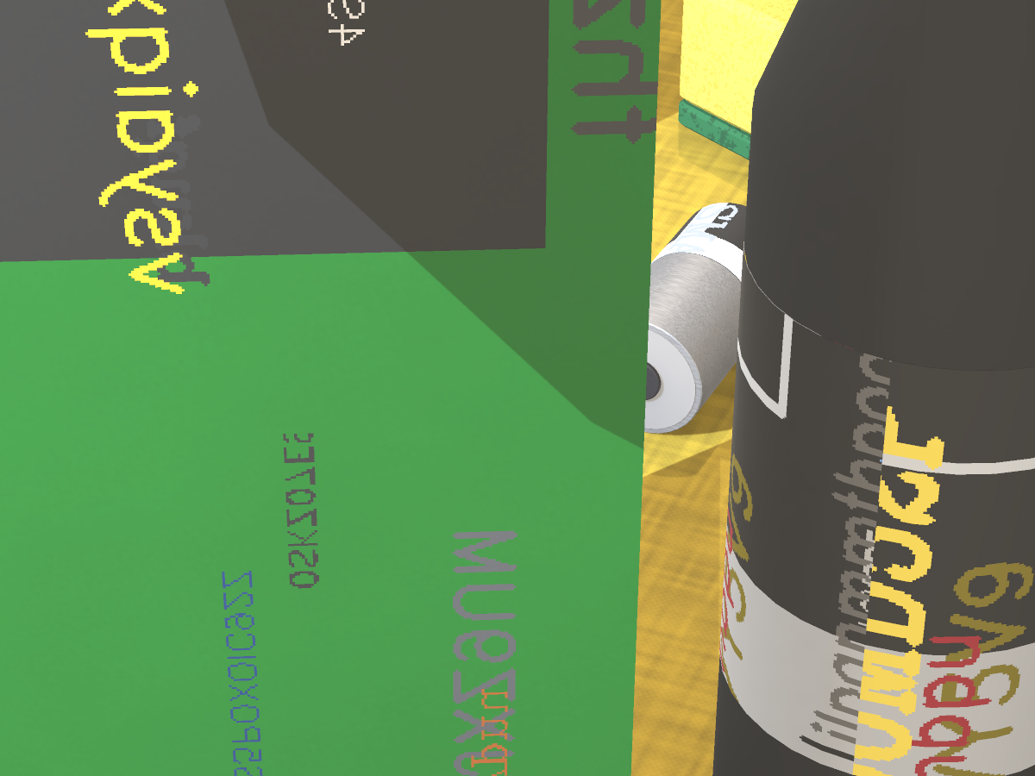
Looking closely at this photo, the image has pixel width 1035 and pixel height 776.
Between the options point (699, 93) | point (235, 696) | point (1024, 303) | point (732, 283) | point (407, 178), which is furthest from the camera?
point (699, 93)

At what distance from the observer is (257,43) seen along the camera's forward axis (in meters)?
0.322

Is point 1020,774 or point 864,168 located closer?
point 864,168

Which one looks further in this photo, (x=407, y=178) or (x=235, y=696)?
(x=235, y=696)

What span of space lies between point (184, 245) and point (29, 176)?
19mm

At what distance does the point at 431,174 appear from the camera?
333mm

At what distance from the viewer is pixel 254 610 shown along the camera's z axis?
36.6 centimetres

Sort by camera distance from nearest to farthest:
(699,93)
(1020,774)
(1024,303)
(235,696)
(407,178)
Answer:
(407,178) < (235,696) < (1024,303) < (1020,774) < (699,93)

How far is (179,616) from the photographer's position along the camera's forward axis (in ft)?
1.200

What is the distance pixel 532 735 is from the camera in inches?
14.96

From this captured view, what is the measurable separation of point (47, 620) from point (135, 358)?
4.0 centimetres

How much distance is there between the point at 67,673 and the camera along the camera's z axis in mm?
370

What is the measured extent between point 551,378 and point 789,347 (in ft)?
0.253

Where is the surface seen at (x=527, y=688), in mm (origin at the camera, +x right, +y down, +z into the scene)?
(1, 38, 376)

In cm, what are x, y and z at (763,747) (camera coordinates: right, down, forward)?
(3.8, 5.5, 46.0)

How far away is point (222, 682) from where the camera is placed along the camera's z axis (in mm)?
372

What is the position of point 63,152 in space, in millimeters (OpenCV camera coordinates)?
(-50, -26, 328)

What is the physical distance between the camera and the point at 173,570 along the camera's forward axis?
36.2cm

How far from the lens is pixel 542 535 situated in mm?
362

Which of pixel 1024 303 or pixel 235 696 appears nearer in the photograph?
pixel 235 696

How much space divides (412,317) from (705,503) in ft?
0.776

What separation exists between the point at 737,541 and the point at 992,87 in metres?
0.093

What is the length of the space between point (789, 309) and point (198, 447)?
10.0 centimetres
